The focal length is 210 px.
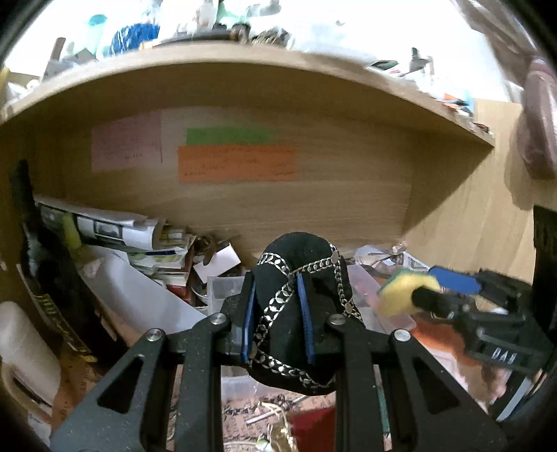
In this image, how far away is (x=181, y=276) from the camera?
278 mm

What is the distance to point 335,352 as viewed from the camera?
6.3 cm

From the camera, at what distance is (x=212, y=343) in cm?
6.5

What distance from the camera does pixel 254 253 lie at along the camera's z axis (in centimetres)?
41.8

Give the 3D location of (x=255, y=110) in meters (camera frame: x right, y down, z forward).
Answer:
(-0.037, -0.187, 0.314)

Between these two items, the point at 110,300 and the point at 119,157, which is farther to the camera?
the point at 119,157

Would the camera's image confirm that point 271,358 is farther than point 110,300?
No

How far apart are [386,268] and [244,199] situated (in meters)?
0.382

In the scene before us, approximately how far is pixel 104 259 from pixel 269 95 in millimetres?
288

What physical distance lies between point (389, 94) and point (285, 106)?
0.201 meters

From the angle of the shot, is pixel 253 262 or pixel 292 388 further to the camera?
pixel 253 262

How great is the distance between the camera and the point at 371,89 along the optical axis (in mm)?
146

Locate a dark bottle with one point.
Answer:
(42, 271)

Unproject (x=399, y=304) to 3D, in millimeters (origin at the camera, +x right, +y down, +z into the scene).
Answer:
(96, 63, 141)

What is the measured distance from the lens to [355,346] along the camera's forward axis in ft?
0.200

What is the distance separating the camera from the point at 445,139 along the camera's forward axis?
332mm

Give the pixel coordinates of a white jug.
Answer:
(21,348)

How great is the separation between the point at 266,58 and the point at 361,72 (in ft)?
0.255

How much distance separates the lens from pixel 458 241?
0.329 meters
